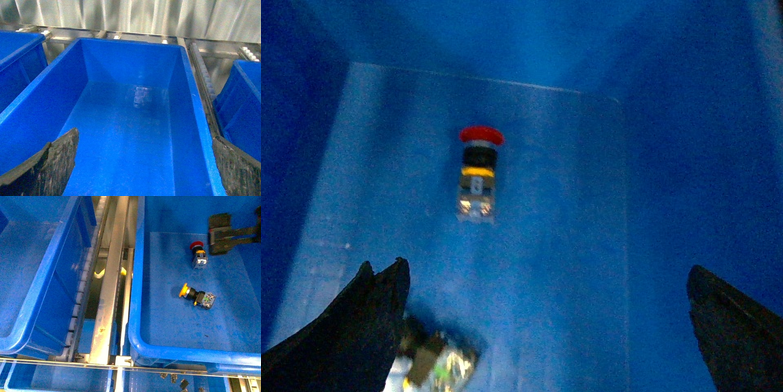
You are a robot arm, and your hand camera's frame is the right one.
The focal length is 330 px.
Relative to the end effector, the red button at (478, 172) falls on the left.
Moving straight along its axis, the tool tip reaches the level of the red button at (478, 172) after 7.2 in.
